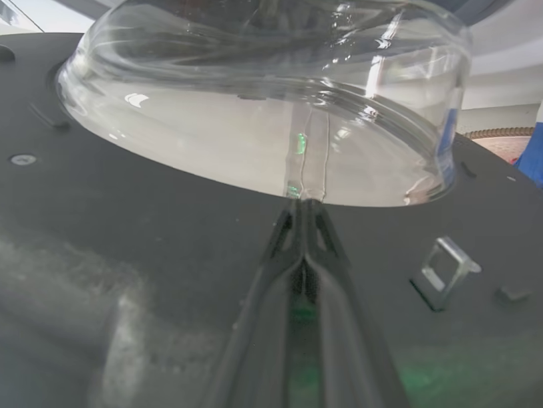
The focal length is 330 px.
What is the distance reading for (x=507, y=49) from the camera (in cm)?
28.8

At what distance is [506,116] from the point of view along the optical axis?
43.3cm

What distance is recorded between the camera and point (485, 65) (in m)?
0.324

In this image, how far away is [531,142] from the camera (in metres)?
0.366

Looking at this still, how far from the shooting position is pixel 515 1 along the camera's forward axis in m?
0.217

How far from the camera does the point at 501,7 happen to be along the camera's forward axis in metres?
0.228

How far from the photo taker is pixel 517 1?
8.52 inches
